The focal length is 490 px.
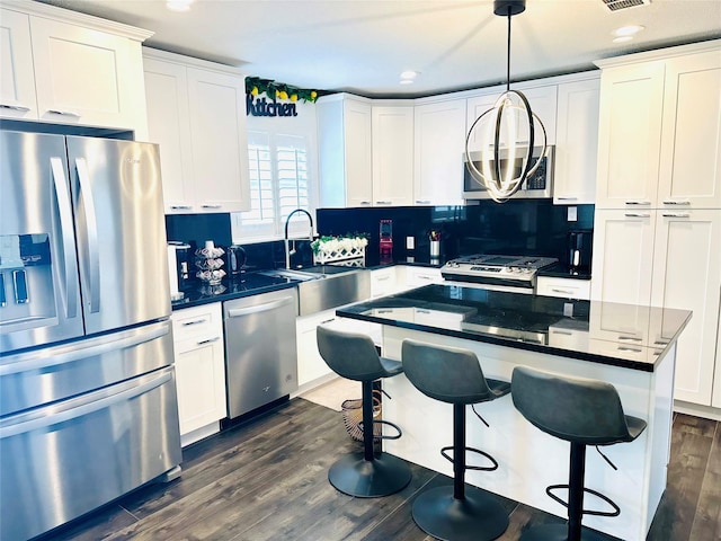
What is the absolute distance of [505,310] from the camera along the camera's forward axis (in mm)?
2590

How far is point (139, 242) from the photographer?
8.21 ft

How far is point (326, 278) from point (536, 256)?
203 cm

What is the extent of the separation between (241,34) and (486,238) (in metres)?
2.94

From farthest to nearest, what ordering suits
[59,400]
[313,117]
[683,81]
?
[313,117], [683,81], [59,400]

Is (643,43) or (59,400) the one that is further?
(643,43)

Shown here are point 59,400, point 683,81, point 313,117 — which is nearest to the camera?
point 59,400

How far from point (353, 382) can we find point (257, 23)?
9.13 ft

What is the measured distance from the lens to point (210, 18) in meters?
2.66

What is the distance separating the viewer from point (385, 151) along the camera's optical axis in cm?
480

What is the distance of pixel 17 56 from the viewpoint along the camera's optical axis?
222cm

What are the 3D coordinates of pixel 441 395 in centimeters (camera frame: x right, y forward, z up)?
(36, 217, -56)

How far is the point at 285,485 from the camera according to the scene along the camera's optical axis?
2.70 m

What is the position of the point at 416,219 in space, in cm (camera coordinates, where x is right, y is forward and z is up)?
(60, 520, 55)

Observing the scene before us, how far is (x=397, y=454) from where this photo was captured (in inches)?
115

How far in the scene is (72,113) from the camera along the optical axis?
2.43 m

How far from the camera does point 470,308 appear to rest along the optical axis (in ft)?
8.75

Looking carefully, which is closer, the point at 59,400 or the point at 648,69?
the point at 59,400

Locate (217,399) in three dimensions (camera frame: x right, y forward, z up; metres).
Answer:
(-0.94, 3.21, -0.85)

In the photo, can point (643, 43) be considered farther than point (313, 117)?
No

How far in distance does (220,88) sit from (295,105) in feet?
3.60

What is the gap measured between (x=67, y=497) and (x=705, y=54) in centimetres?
446

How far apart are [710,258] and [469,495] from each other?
229 centimetres
